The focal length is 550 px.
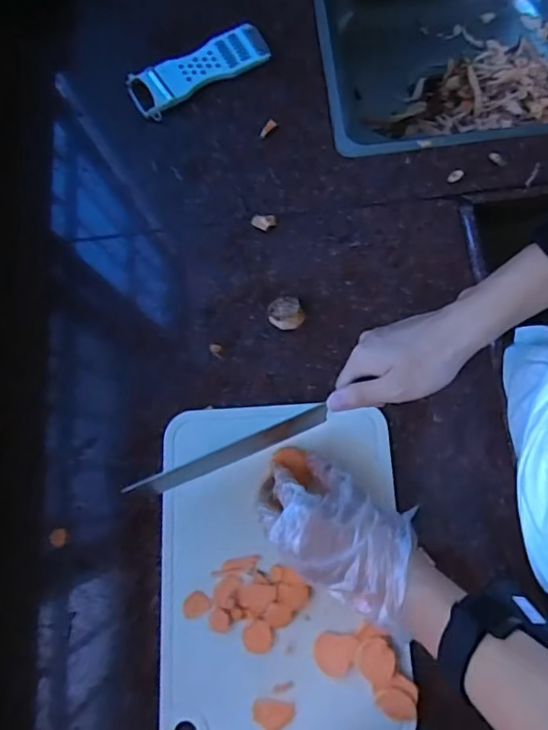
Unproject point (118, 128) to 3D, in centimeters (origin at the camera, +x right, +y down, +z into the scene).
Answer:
(-18.1, -27.5, 61.6)

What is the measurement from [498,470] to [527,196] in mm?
292

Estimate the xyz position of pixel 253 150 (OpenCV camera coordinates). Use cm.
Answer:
(-2.4, -24.6, 60.7)

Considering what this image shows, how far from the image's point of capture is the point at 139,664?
1.744 ft

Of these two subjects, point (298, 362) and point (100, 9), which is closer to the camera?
point (298, 362)

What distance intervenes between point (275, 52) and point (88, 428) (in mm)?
473

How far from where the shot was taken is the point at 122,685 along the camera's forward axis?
0.53 meters

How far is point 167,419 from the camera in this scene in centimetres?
56.5

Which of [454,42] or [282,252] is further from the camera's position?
[454,42]

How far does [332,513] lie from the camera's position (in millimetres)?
463

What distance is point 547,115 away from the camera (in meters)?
0.75

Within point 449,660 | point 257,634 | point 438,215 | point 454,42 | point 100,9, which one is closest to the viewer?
point 449,660

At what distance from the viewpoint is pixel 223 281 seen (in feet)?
1.92

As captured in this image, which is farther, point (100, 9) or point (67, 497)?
point (100, 9)

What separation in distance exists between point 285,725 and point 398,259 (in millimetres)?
439

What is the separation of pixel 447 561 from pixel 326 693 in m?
0.15

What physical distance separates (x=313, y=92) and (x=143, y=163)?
216 mm

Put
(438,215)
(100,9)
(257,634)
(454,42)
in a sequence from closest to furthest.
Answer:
1. (257,634)
2. (438,215)
3. (100,9)
4. (454,42)

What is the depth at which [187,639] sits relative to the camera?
1.726 feet

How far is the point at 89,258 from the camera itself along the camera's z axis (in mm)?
604

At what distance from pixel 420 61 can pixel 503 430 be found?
0.59 metres

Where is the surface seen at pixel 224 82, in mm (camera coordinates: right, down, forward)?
(-58, -332, 613)

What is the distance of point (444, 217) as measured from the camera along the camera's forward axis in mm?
580
